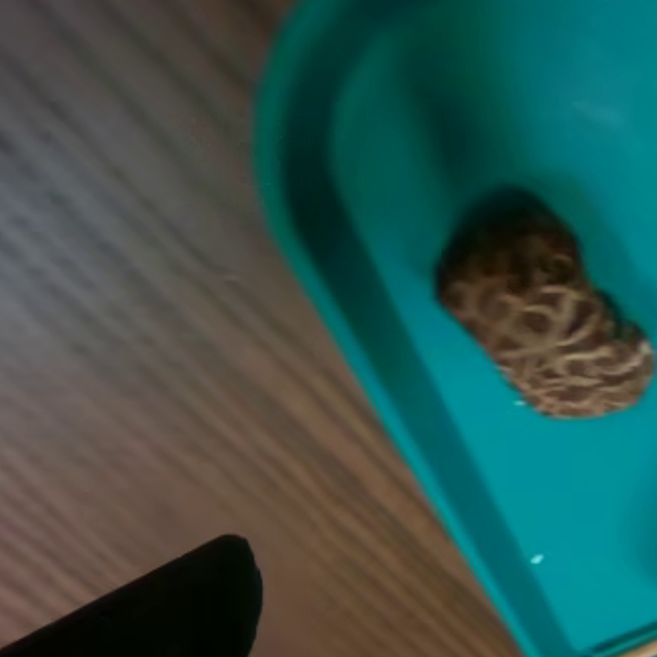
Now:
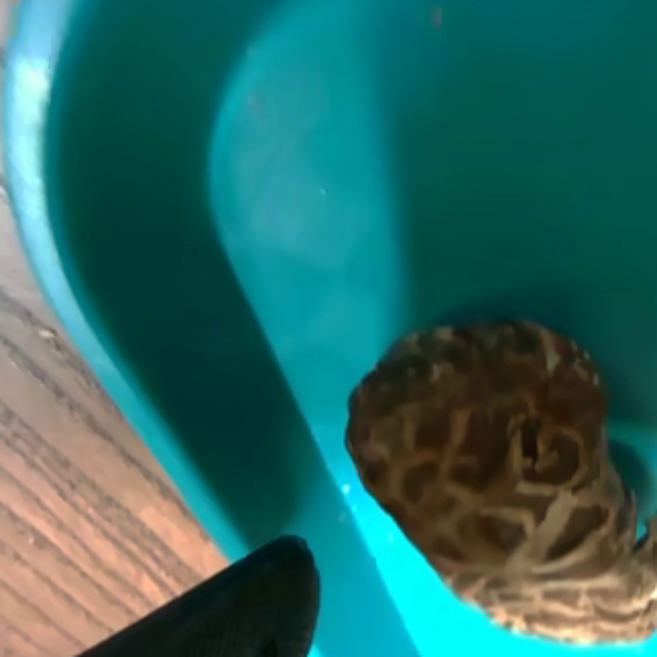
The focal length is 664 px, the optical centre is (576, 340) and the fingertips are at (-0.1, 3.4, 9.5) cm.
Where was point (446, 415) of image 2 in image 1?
[493, 256]
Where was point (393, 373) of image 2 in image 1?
[458, 243]
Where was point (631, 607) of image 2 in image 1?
[621, 370]
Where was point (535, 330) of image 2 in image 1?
[529, 206]
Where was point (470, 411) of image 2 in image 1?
[506, 251]
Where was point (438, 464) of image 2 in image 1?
[494, 285]
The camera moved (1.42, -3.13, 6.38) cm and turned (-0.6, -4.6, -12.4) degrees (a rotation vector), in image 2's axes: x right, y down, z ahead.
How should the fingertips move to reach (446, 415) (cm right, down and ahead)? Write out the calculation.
In image 1: (493, 256)
Lens distortion: small
With the camera's turn undone = (493, 256) rotated by (0.6, 4.6, 12.4) degrees = (567, 239)
Shift in y = 239 - 415 = -176 px
Pixels from centre = 239 - 340 = -101 px
Depth = (focal length * move down - pixels from centre * move ahead) / shift = (664 * (-3.13) - (-101) * 6.38) / (-176) = (-2078.32 - (-644.38)) / (-176) = -1433.94 / (-176) = 8.1 cm
Right of the camera = (x - centre x) * depth / focal length = (446 - 576) * 8.1 / 664 = -1.6 cm
Down from the camera = (y - centre y) * depth / focal length = (415 - 340) * 8.1 / 664 = 0.9 cm
Offset = (right, down, depth) - fingertips = (-1.6, 0.9, 8.1) - (-0.1, 3.4, 9.5) = (-1.5, -2.5, -1.4) cm
Between the fingers? no
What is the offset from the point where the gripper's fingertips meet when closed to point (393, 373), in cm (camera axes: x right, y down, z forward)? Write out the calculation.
In image 1: (458, 243)
Lens distortion: small
With the camera's turn undone = (458, 243) rotated by (0.6, 4.6, 12.4) degrees = (536, 220)
Shift in y = 220 - 373 = -153 px
Pixels from centre = 220 - 340 = -120 px
Depth = (focal length * move down - pixels from centre * move ahead) / shift = (664 * (-3.13) - (-120) * 6.38) / (-153) = (-2078.32 - (-765.6)) / (-153) = -1312.72 / (-153) = 8.6 cm
Right of the camera = (x - centre x) * depth / focal length = (393 - 576) * 8.6 / 664 = -2.4 cm
Down from the camera = (y - centre y) * depth / focal length = (373 - 340) * 8.6 / 664 = 0.4 cm
Offset = (right, down, depth) - fingertips = (-2.4, 0.4, 8.6) - (-0.1, 3.4, 9.5) = (-2.3, -3.0, -0.9) cm
Between the fingers? no
